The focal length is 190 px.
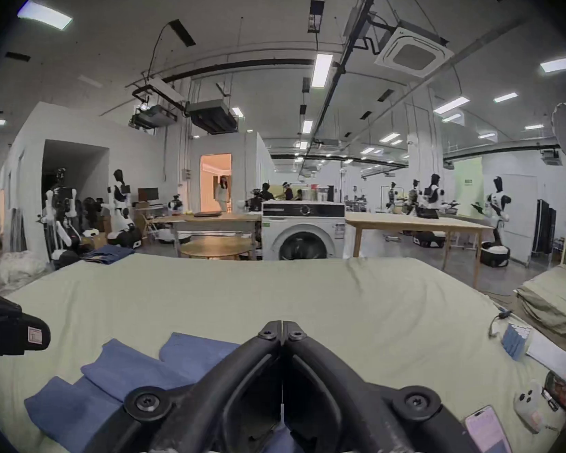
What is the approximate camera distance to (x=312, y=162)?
25.592 feet

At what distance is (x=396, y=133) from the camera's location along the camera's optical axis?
6.20 meters

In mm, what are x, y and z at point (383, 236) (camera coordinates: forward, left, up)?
(4601, -2613, -221)

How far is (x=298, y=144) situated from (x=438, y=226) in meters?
7.78

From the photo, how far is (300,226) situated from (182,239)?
3140 millimetres

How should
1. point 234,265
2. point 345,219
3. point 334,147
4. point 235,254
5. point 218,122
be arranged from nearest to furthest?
point 234,265 < point 345,219 < point 235,254 < point 218,122 < point 334,147

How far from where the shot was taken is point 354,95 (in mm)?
6442

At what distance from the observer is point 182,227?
4.970 feet

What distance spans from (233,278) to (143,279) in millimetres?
382

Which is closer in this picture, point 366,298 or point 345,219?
point 366,298

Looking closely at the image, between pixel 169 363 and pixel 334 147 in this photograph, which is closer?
pixel 169 363

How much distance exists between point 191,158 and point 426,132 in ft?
26.35

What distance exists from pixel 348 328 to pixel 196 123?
612.5 centimetres

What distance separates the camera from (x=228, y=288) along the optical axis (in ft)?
2.08

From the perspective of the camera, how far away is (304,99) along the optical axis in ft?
23.44

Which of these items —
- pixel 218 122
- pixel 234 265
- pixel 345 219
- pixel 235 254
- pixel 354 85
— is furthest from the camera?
pixel 354 85

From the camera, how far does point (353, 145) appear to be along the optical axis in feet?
25.57

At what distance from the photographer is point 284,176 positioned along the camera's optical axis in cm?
805.5

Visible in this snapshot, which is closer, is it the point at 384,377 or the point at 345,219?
the point at 384,377

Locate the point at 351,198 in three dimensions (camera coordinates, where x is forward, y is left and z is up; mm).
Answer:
(7559, -2780, 1159)

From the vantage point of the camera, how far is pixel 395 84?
197.13 inches

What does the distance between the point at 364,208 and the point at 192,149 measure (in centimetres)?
672.6

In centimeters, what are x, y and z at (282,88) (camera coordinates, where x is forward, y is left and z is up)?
(631.6, -0.5, 533.2)
